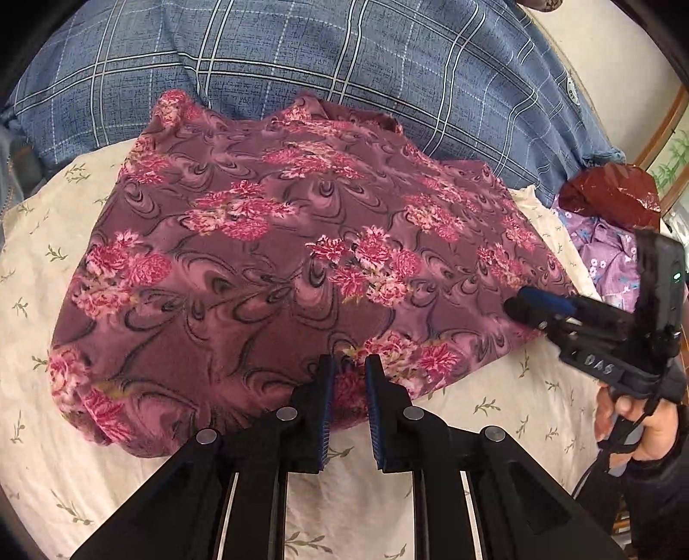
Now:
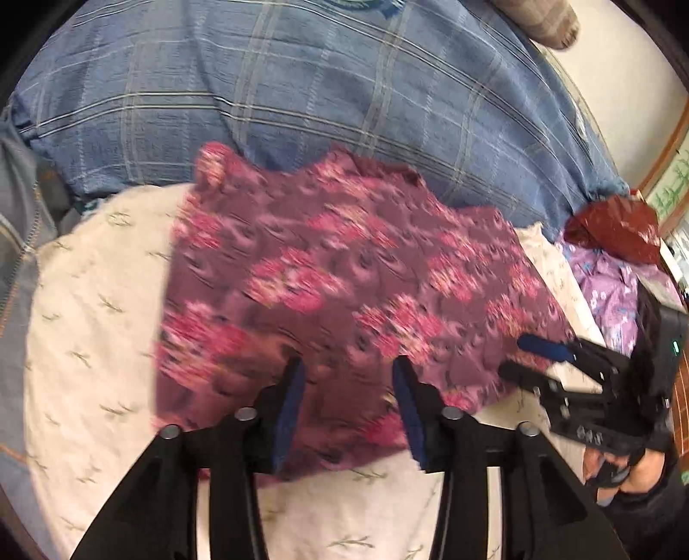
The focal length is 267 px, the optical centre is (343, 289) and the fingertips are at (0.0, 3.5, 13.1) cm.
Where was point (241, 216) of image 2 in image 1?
[194, 156]
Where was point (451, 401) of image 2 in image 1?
[433, 354]
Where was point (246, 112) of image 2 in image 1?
[209, 65]
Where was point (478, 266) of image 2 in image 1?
[465, 210]
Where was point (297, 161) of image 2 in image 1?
[264, 111]
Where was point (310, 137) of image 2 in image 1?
[276, 85]
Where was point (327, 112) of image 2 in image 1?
[294, 60]
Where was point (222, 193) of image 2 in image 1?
[177, 137]
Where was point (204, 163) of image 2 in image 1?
[161, 109]
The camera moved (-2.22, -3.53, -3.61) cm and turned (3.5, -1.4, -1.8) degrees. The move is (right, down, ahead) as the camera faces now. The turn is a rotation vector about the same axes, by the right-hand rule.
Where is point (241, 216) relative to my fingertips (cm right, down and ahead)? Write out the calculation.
In image 1: (194, 156)
Lens distortion: too large to triangulate
Depth by eye ~ 20.9 cm
Right of the camera ~ -8.7 cm
Down from the camera ~ -6.2 cm
Offset = (right, down, depth) - fingertips = (-8.7, -6.2, 20.9) - (0.0, 3.5, 13.1) = (-8.7, -9.7, 7.8) cm
Would closing now pinch that exact spot? no
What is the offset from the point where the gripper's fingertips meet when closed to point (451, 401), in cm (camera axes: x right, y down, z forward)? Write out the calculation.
In image 1: (433, 354)
Lens distortion: too large to triangulate
Depth by eye ~ 20.4 cm
Right of the camera ~ 9.4 cm
Down from the camera ~ 9.7 cm
Offset = (right, down, depth) - fingertips = (9.4, 9.7, 20.4) - (0.0, 3.5, 13.1) = (9.4, 6.2, 7.3) cm
Would closing now pinch that exact spot? no
